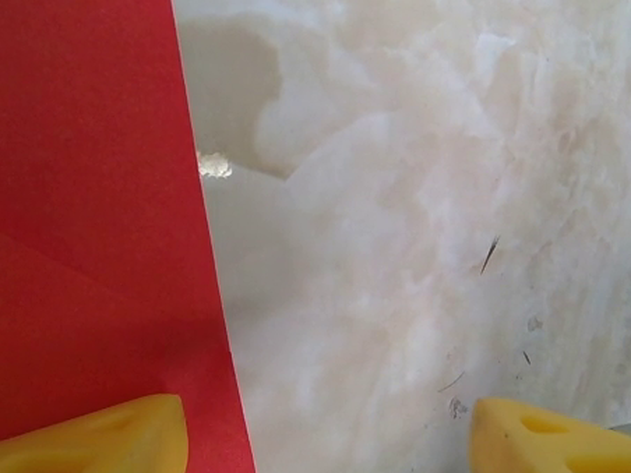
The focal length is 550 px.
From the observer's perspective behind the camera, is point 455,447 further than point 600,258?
No

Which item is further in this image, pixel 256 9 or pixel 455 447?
pixel 455 447

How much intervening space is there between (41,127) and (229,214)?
3.5 cm

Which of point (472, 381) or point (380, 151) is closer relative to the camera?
point (380, 151)

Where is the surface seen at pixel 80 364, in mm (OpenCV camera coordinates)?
(-35, 19, 83)

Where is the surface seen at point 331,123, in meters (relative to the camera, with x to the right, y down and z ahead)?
(0.003, -0.023, 0.113)

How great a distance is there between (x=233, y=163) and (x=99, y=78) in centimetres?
2.8

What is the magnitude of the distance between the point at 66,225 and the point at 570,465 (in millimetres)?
75

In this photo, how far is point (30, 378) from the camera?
0.078m

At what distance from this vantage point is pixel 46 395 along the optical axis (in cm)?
8.0

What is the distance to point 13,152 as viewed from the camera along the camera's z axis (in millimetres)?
72

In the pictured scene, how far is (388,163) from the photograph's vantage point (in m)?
0.128

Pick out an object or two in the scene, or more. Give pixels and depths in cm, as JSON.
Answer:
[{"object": "red paper plane", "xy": [25, 190], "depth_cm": 7.3}]

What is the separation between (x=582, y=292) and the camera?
0.235 m

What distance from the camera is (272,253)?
10.8cm

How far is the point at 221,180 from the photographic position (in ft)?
0.316

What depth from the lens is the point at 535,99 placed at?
0.174m

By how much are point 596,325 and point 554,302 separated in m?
0.059
